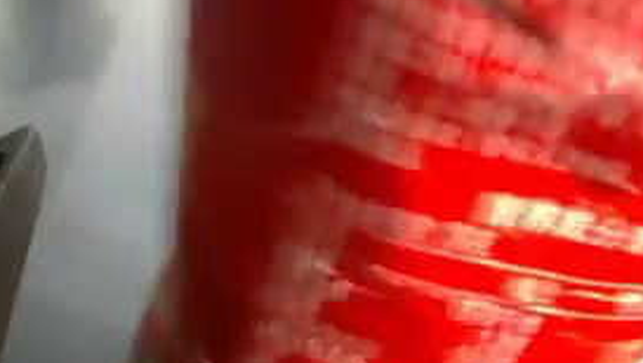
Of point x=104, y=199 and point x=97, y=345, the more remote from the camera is point x=104, y=199.
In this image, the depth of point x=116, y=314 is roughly 21 centimeters.
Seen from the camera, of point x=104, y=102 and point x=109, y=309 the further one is point x=104, y=102.
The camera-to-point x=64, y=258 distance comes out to 22 centimeters.
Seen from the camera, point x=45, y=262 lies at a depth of 22 centimeters.
